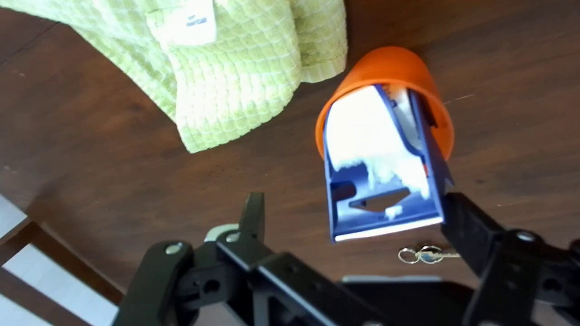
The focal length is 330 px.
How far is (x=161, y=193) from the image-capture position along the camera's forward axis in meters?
0.41

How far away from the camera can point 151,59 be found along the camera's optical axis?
0.28m

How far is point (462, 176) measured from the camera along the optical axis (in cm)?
29.0

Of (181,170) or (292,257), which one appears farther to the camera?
(181,170)

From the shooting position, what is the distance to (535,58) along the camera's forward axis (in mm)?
218

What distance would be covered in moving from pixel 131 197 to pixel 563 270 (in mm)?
437

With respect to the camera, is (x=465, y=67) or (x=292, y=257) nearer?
(x=292, y=257)

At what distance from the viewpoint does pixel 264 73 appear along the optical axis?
0.722ft

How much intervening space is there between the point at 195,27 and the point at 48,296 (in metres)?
0.76

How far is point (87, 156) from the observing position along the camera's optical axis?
39.8 centimetres

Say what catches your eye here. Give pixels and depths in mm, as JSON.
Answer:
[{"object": "masking tape", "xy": [366, 131], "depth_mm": 167}, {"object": "orange cup", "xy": [390, 66], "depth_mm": 188}]

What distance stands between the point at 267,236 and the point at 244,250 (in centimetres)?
31.1

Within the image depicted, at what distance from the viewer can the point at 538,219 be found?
29.9 centimetres

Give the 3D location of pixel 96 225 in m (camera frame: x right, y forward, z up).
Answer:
(-0.294, 0.500, -0.092)

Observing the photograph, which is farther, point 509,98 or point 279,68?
point 509,98

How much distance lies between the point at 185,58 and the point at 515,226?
32.3 centimetres

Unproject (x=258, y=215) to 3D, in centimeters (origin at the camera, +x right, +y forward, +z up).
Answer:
(-1.3, 13.2, -2.0)

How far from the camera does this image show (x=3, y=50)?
32.7 cm
